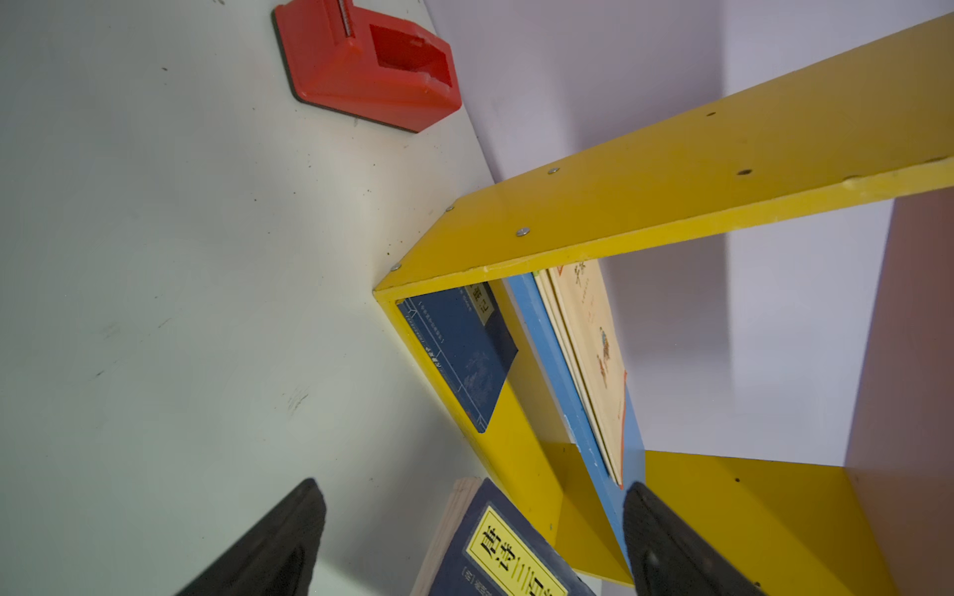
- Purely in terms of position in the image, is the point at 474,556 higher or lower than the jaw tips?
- lower
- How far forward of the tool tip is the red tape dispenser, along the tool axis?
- 233mm
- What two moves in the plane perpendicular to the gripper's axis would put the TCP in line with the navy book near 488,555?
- 10mm to the right, then 151mm down
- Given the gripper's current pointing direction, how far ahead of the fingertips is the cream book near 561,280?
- 178mm
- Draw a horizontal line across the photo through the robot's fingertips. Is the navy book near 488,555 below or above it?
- below
